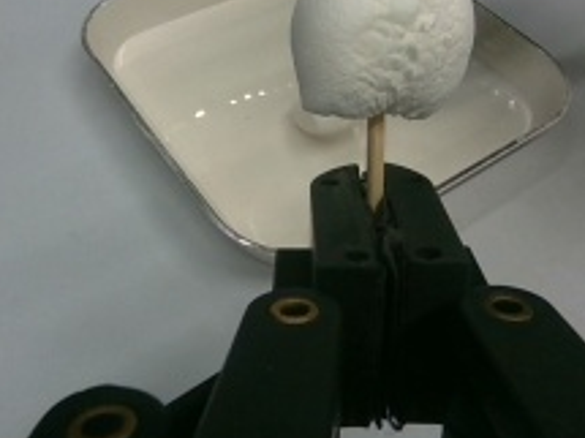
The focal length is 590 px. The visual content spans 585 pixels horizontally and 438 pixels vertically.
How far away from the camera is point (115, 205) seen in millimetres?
204

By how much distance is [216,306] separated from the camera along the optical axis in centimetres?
18.4

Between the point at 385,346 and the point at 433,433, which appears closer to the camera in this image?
the point at 385,346

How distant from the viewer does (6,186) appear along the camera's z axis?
0.681 ft

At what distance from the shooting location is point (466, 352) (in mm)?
71

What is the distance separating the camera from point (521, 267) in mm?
194

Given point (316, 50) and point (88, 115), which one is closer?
point (316, 50)

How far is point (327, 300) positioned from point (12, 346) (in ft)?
0.442

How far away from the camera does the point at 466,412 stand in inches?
2.88

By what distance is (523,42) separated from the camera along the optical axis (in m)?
0.234

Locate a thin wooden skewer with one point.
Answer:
(374, 153)

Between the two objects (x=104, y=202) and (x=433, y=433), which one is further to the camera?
(x=104, y=202)

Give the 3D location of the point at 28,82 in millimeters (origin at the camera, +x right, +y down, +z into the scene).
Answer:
(-106, -55, 238)

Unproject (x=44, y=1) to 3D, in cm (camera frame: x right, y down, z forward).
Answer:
(-11.3, -10.0, 26.9)

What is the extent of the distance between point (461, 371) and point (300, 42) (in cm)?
6.3

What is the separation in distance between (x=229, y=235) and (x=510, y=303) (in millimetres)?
113

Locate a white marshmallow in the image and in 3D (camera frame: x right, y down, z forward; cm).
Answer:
(385, 36), at (1.6, -3.1, 9.8)

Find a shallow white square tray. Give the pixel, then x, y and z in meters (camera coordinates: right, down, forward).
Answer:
(142, 14), at (-0.064, -0.087, 0.250)

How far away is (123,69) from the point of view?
0.242 meters

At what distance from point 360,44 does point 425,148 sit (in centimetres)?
12.9
